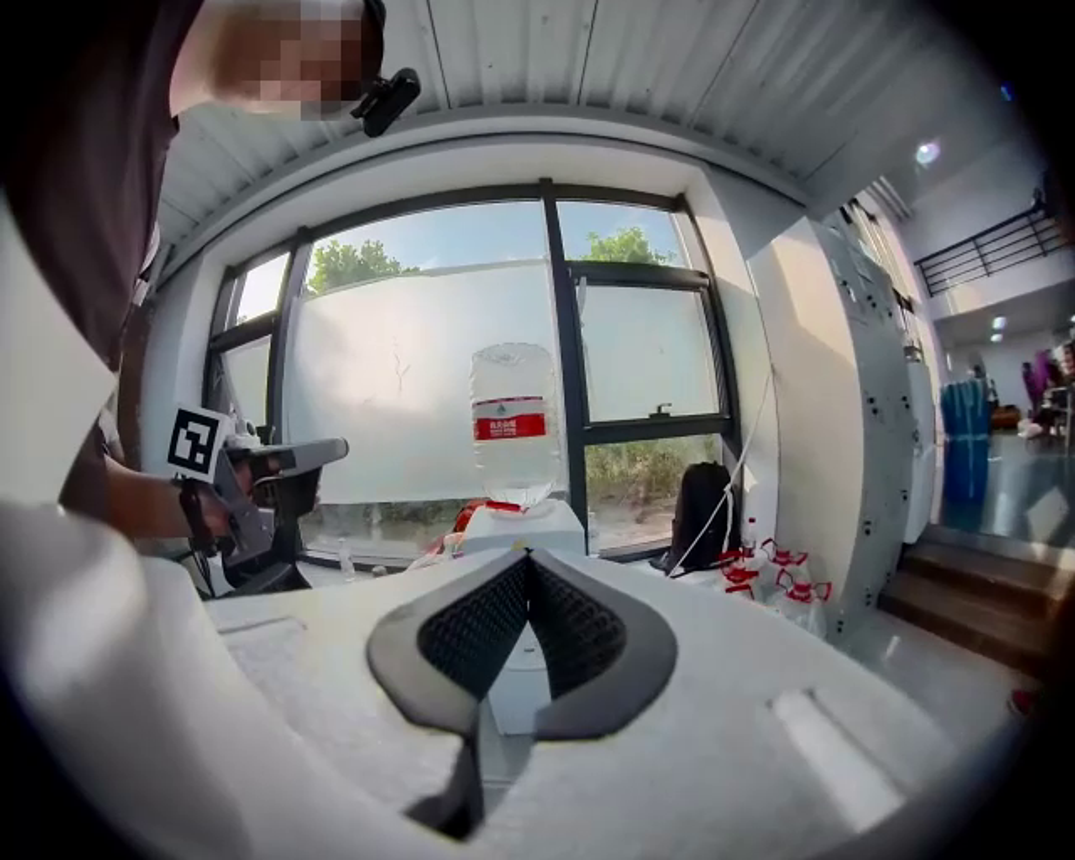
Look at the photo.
Q: longest dimension the bottle seen at (x=513, y=377)
[1] 4238 mm
[2] 1969 mm
[3] 425 mm
[4] 915 mm
A: 3
Q: how wide the bottle seen at (x=513, y=377) is?
[1] 147 mm
[2] 213 mm
A: 2
Q: Can you tell how far the bottle seen at (x=513, y=377) is from the camera?
[1] 615 mm
[2] 289 mm
A: 1
